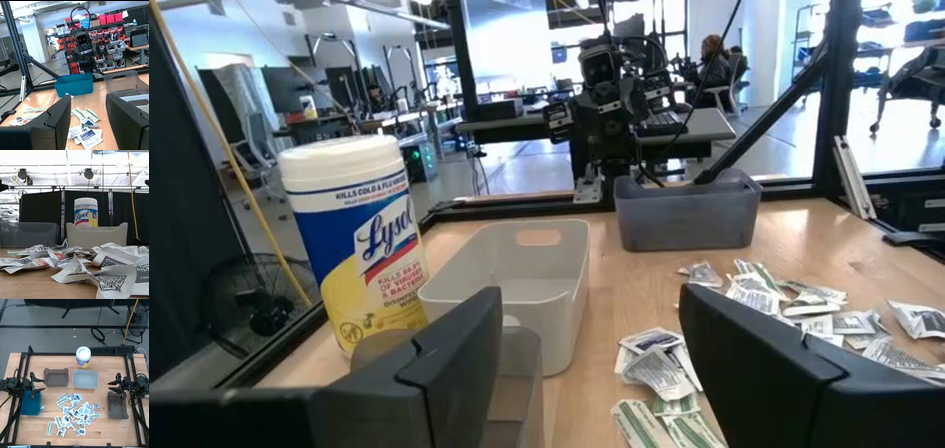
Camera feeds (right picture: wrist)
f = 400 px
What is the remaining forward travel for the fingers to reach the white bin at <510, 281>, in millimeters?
About 372 mm along the axis.
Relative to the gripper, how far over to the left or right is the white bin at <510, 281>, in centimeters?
From here, 6 cm to the left.
